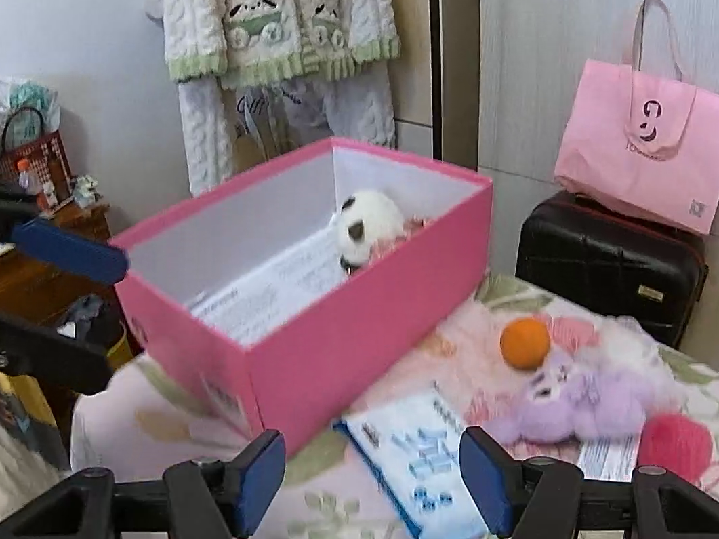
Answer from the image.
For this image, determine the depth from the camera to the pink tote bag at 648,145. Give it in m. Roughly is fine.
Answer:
0.76 m.
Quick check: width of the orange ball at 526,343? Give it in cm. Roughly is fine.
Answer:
4 cm.
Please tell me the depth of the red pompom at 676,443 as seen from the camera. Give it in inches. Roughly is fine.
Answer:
11 in.
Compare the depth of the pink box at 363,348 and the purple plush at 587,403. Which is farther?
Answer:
The pink box.
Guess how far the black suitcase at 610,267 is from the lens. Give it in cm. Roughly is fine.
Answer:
82 cm.
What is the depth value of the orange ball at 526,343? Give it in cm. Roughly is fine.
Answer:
39 cm.
